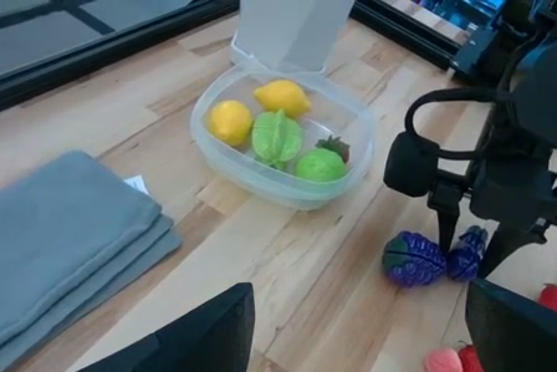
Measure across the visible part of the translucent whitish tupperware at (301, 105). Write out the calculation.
Actual size: about 18.2 cm
Edge pixels: (195, 105), (364, 105)
Size in pixels = 364 - 195 = 169 px
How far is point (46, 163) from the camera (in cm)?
34.8
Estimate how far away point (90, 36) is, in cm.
174.5
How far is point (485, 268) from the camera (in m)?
0.383
